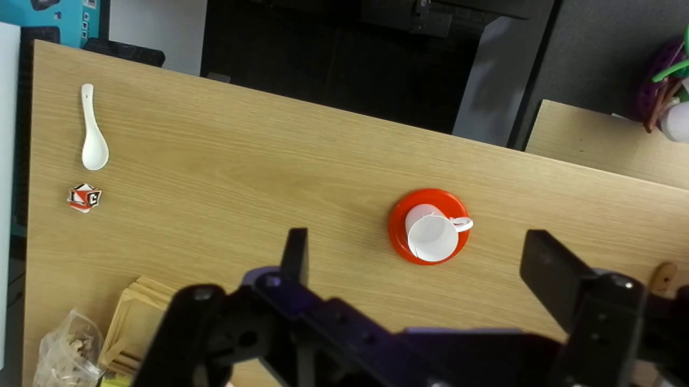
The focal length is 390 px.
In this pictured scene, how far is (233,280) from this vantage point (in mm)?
715

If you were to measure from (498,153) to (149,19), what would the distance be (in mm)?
859

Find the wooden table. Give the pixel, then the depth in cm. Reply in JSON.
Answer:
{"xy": [241, 199], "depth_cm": 67.6}

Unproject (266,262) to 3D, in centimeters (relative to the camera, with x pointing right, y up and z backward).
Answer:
(-13.8, -11.8, -70.4)

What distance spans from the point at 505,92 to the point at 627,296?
2.914 ft

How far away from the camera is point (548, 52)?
2.421 ft

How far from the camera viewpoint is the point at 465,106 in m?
1.269

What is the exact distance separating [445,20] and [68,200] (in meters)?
1.090

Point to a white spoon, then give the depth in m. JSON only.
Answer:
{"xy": [94, 131], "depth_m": 0.650}

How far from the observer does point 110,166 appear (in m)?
0.671

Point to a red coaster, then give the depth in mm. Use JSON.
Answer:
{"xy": [400, 220], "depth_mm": 664}

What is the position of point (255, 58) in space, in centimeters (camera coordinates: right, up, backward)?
(-29.7, 45.9, -132.1)

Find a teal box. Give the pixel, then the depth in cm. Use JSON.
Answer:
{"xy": [64, 29], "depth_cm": 67.7}

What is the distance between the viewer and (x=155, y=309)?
710 mm

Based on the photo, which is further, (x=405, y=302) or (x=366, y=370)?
(x=405, y=302)

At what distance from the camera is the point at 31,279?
0.732 m

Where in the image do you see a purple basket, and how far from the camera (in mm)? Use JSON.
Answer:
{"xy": [663, 56], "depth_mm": 691}

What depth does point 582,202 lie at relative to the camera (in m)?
0.655

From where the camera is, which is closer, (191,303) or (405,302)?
(191,303)

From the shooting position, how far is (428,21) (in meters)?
1.209

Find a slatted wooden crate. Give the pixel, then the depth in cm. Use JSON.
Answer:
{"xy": [150, 289], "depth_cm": 70.7}

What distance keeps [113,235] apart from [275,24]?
87.1 centimetres

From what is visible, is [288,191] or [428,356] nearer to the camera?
[428,356]
